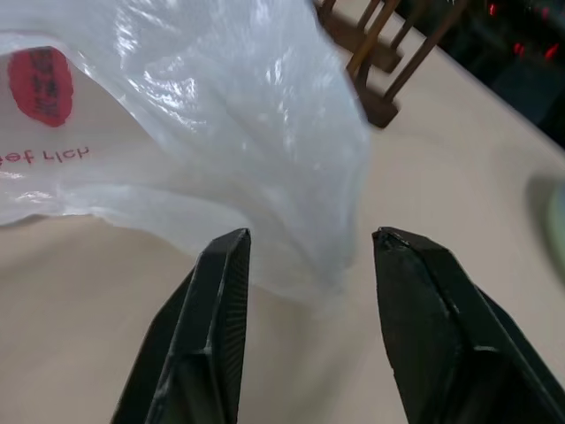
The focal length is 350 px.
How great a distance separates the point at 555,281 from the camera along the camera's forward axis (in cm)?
25.5

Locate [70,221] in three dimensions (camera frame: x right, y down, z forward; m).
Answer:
(-0.087, 0.004, 0.140)

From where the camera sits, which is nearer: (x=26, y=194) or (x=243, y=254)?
(x=243, y=254)

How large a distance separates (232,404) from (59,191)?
118mm

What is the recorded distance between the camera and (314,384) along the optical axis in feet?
0.367

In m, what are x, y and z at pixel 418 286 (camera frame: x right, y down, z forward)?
(0.028, 0.015, 0.072)

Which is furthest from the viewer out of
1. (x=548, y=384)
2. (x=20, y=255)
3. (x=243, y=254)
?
(x=20, y=255)

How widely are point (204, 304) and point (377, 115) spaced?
23.9 centimetres

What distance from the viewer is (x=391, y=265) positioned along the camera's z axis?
0.088 meters

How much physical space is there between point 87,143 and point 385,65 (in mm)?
269

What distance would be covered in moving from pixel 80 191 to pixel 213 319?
4.45 inches

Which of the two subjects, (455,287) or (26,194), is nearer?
(455,287)

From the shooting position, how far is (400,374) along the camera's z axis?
3.14 inches

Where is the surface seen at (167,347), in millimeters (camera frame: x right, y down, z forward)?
(-20, 23, 60)

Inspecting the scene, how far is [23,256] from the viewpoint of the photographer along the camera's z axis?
0.417 ft

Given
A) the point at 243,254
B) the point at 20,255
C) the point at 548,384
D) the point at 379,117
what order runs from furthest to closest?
1. the point at 379,117
2. the point at 20,255
3. the point at 243,254
4. the point at 548,384

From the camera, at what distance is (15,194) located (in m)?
0.134

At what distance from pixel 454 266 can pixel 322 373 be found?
63mm

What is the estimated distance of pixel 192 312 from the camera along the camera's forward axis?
6.3cm

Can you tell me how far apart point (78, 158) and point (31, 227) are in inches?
1.28

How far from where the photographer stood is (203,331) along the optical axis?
59 mm

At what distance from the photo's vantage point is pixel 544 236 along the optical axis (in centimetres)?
28.6

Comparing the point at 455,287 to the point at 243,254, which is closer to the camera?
the point at 455,287
